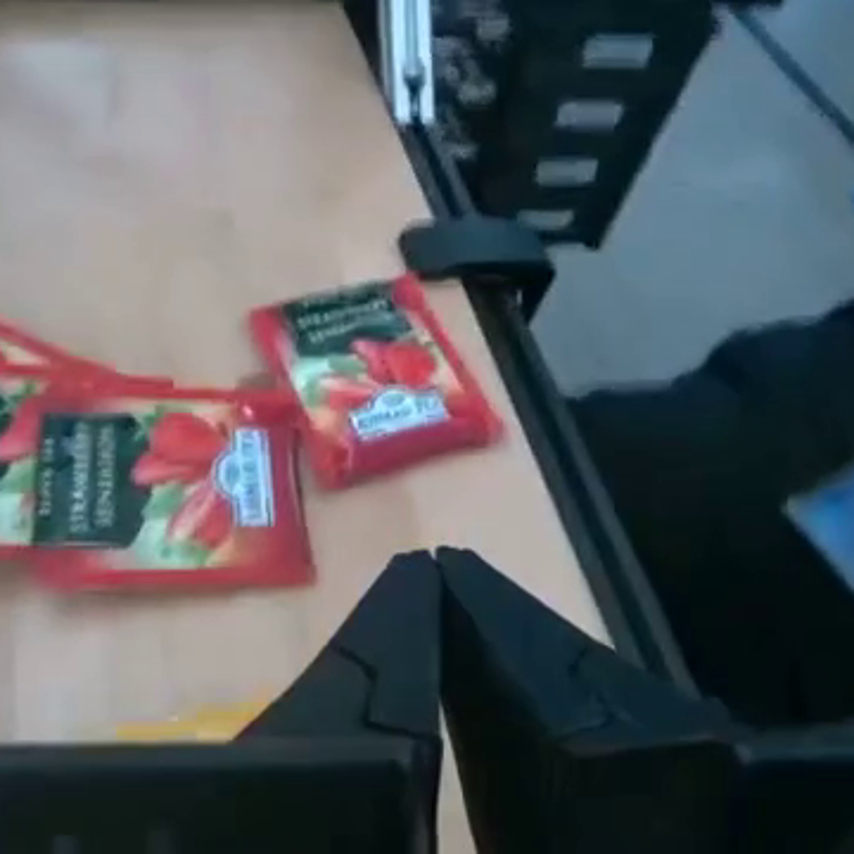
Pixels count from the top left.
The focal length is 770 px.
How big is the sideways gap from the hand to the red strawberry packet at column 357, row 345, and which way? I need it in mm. left by 10mm
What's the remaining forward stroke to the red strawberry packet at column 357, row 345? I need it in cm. 16.2cm
